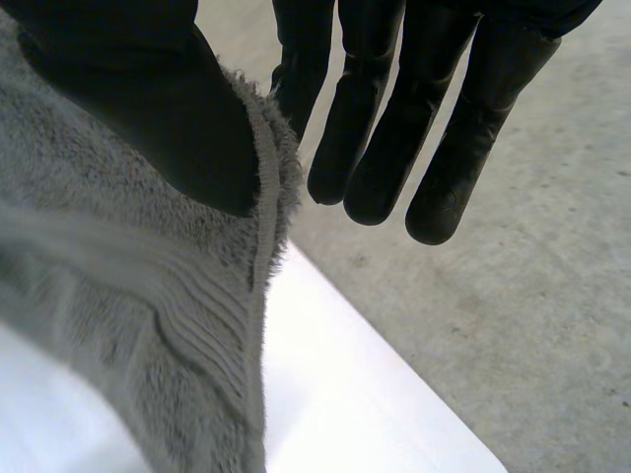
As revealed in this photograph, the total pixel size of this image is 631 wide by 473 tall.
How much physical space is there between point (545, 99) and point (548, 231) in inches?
7.77

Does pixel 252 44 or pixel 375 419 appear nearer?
pixel 375 419

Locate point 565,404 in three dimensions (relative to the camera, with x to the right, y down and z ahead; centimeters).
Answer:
(39.4, 26.7, 59.8)

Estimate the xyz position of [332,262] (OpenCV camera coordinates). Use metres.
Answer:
(0.039, 0.056, 0.738)

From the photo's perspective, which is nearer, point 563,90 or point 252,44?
point 563,90

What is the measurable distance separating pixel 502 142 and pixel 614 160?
0.149 m

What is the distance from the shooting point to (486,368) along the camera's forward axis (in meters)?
0.641

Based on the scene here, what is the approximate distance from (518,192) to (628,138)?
0.153m

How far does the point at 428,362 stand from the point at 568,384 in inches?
8.28

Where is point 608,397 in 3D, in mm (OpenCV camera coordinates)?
(443, 245, 574)

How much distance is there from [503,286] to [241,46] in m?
0.663

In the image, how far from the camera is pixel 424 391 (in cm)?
66.1

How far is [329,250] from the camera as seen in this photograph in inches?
29.05

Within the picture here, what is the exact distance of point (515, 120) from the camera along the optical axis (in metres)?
0.591

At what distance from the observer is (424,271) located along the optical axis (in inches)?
26.36

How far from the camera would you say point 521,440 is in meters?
0.629

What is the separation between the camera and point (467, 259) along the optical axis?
0.639 meters

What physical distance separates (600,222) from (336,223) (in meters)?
0.410

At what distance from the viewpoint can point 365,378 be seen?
1.956 ft

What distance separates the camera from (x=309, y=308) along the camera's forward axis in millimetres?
640
